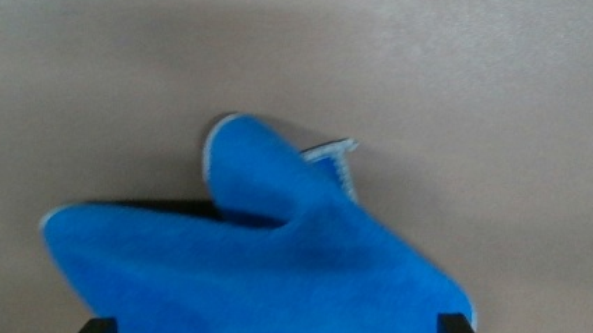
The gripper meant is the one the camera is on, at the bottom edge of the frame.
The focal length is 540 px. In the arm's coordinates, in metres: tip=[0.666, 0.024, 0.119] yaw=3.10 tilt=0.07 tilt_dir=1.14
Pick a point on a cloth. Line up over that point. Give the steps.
Cloth: at (269, 277)
Where the gripper would land: (295, 219)
Offset right in the picture ≈ -0.014 m
Offset up in the picture ≈ -0.031 m
Picture right, in the arm's axes = (cos(yaw), sin(yaw)) = (cos(3.10), sin(3.10)) = (-0.999, 0.042)
Picture up, in the arm's axes = (-sin(yaw), cos(yaw)) = (-0.042, -0.999)
Move = offset right × picture right + offset up × picture up = -0.014 × (-0.999, 0.042) + (-0.031) × (-0.042, -0.999) = (0.015, 0.030) m
Target = tip + move = (0.666, 0.024) + (0.015, 0.030) = (0.681, 0.054) m
Length of the move = √(0.015² + 0.030²) = 0.034 m
Lined up before the move (within 0.02 m)? 0.034 ≥ 0.02, so no
